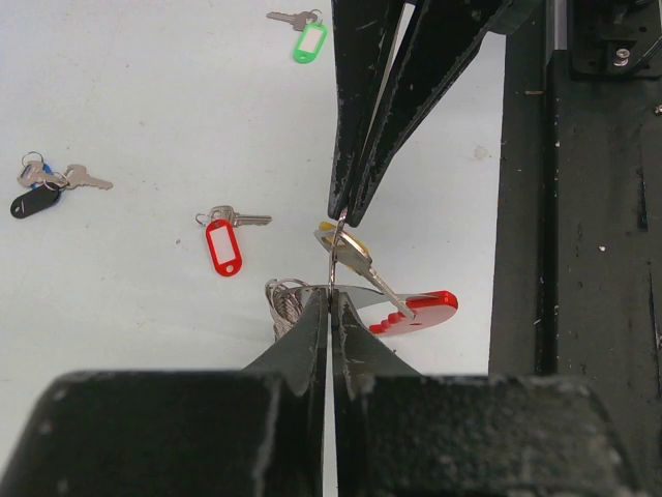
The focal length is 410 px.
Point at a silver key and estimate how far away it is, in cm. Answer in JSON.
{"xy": [77, 175], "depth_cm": 36.4}
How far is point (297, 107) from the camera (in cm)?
36.4
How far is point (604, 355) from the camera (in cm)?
26.3
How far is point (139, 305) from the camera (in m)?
0.314
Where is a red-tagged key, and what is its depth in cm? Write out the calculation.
Position in the image: (223, 247)
Edge pixels: (216, 219), (231, 275)
Apparent span = √((231 - 216)² + (275 - 219)²) = 58 px
Physical span ≈ 4.8 cm
Distance = focal length · physical span / apparent span = 410 · 4.8 / 58 = 33.9 cm
